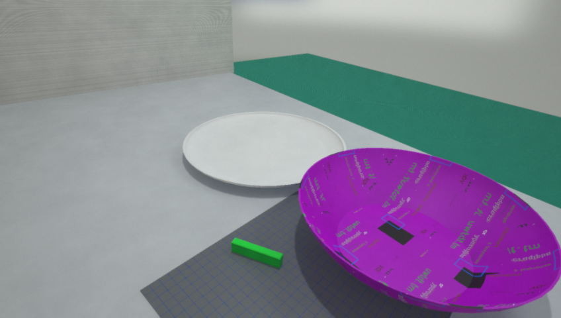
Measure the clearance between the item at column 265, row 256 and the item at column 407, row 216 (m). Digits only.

0.039

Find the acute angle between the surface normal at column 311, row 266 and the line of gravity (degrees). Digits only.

0

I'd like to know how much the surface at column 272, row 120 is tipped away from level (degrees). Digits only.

21

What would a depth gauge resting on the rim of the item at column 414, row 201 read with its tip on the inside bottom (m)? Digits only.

0.059

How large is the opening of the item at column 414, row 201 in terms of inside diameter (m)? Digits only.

0.237

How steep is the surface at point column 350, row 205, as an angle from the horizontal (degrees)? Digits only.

44

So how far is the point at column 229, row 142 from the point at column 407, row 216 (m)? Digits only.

0.312

